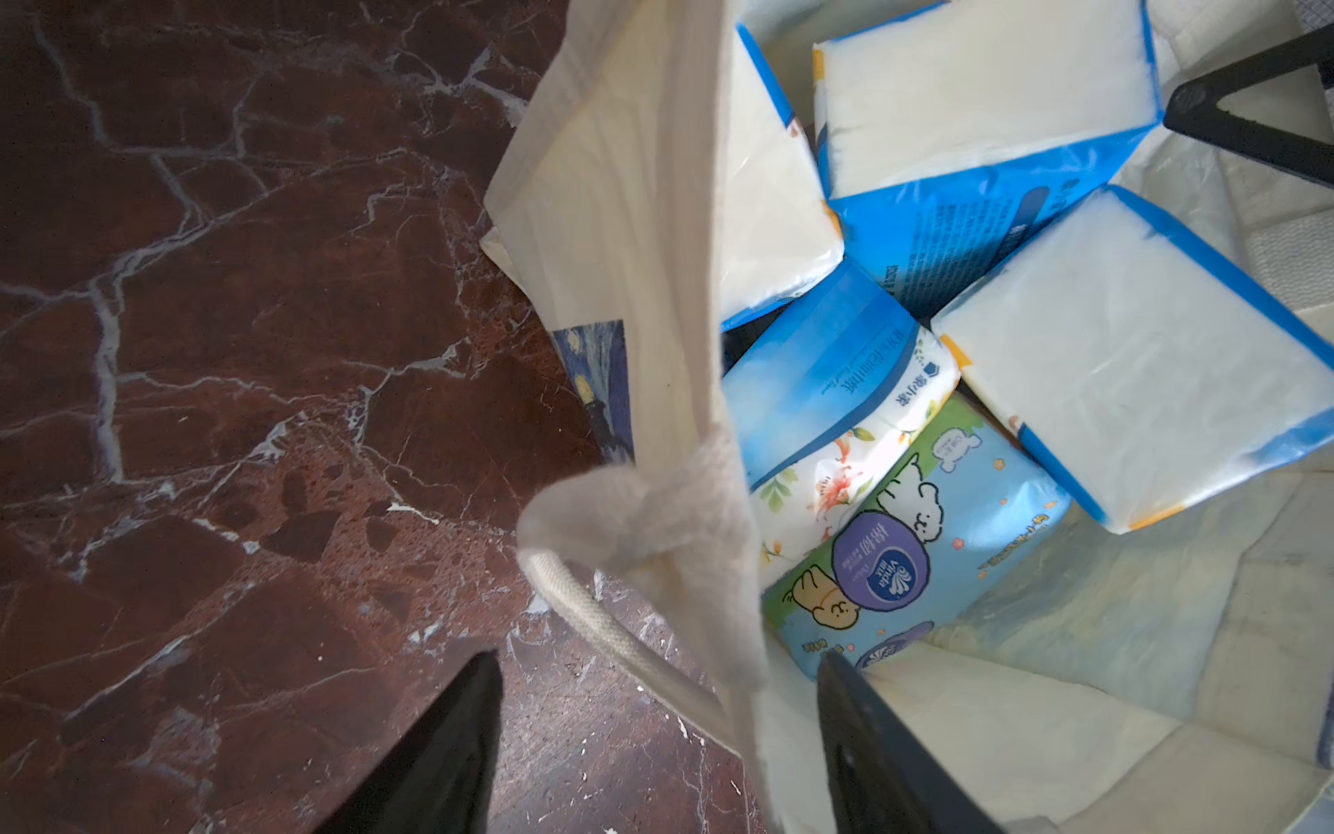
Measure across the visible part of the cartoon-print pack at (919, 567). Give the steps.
True size ≈ 6.0 cm
Edges: (858, 509), (963, 608)
Size in pixels = √((963 - 858)² + (608 - 509)²) = 144 px
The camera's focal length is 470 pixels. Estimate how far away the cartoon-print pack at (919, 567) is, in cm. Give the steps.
Distance from the camera = focal length × true size / size in pixels = 470 × 6.0 / 144 = 19.6 cm
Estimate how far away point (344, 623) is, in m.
0.242
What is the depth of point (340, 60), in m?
0.255
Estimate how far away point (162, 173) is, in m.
0.216
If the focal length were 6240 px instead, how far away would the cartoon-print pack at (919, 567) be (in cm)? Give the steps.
Distance from the camera = focal length × true size / size in pixels = 6240 × 6.0 / 144 = 260.0 cm
